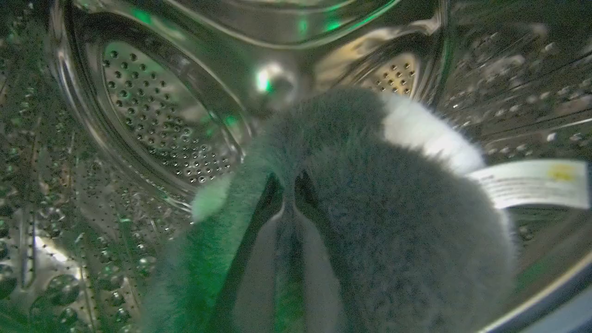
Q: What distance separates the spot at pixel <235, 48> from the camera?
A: 30.0 centimeters
